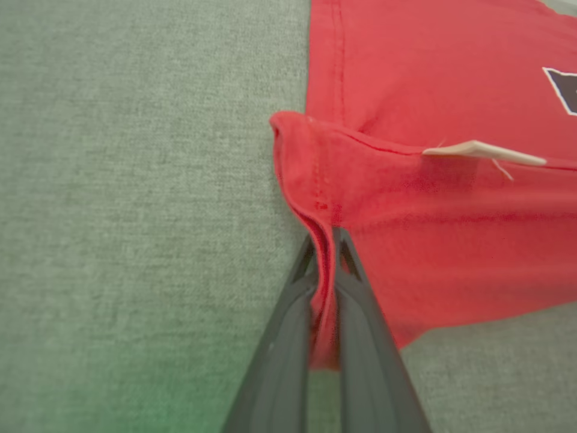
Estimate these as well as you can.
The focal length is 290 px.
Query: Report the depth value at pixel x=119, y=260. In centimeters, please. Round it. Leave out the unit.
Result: 10
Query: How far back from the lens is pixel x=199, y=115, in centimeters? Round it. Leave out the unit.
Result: 12
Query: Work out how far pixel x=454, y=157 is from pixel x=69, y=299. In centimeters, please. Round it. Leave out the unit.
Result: 15
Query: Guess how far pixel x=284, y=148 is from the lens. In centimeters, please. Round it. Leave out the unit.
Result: 11
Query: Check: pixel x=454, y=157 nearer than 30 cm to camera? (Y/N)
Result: Y
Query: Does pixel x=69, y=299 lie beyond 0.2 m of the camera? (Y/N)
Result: N
